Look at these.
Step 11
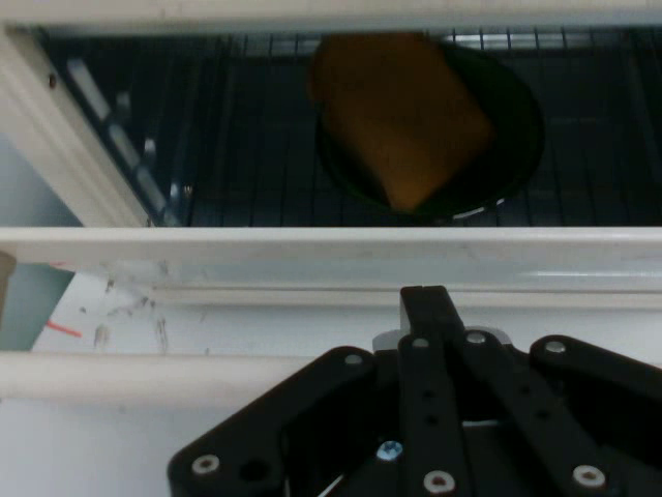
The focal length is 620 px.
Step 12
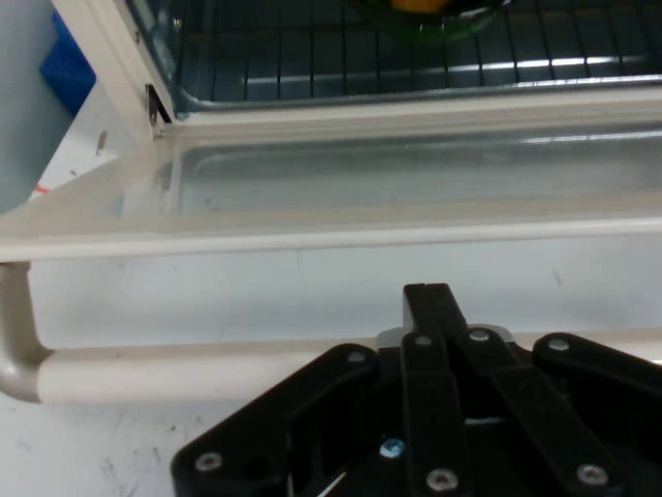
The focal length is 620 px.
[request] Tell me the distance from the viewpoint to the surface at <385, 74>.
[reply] 47.2 cm
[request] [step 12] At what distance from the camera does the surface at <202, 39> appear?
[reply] 47.6 cm
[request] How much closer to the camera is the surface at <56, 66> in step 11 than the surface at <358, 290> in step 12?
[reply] 14.1 cm
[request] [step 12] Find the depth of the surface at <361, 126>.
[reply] 41.7 cm
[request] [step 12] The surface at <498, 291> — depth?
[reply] 41.7 cm
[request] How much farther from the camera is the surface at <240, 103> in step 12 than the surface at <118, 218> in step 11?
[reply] 6.8 cm
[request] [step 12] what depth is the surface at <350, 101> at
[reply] 42.9 cm
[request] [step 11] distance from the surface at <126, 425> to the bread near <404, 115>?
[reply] 30.9 cm
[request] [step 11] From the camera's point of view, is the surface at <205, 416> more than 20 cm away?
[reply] Yes
